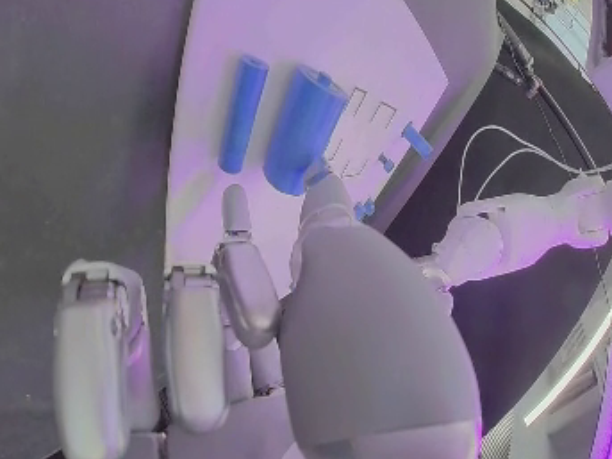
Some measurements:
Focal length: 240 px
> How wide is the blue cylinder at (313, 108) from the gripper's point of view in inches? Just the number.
1.2
